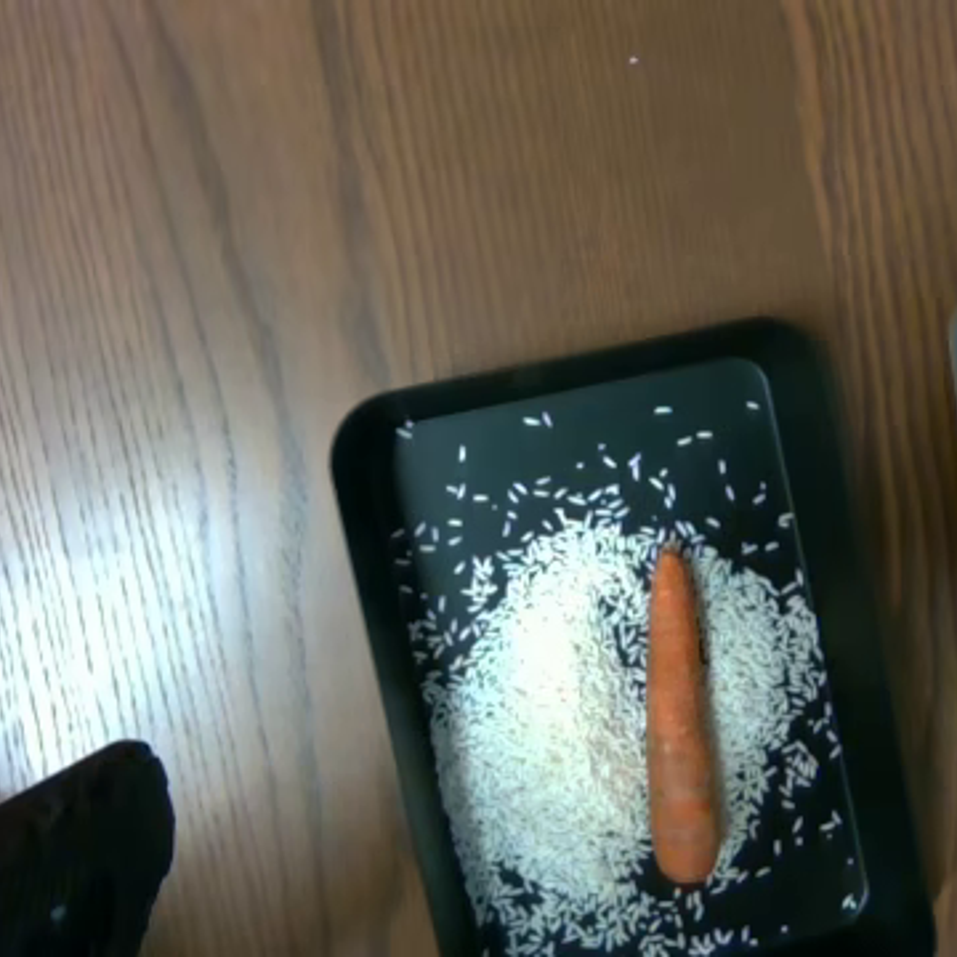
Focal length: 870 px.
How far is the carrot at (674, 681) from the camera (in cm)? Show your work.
Real size ≈ 13.5 cm
Endpoints: (665, 551), (689, 882)
Size in pixels = √((689 − 665)² + (882 − 551)²) = 332 px
Depth = focal length × real size ÷ size in pixels = 870 × 13.5 ÷ 332 = 35.4 cm
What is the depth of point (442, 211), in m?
0.354
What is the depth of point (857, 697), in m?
0.366
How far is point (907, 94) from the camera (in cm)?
37.1
